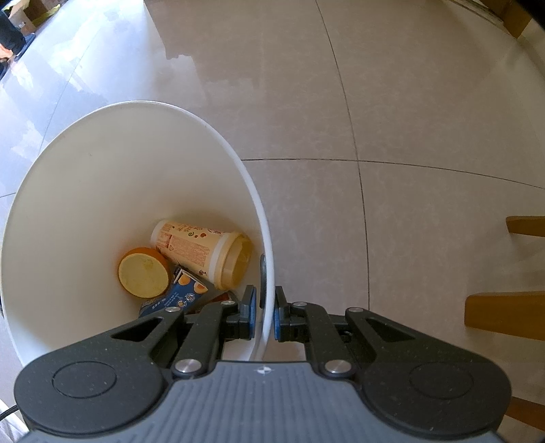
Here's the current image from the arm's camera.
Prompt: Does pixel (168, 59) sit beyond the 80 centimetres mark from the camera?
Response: no

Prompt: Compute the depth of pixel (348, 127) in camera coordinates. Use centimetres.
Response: Estimated at 41.8 centimetres.

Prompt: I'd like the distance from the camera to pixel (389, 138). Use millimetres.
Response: That's 412 millimetres.

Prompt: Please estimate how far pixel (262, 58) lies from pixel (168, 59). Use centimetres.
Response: Straight line: 23.5 centimetres.

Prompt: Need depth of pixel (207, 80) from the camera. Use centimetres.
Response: Looks like 45.2 centimetres.

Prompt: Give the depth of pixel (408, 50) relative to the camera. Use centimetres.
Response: 46.0 centimetres or so.

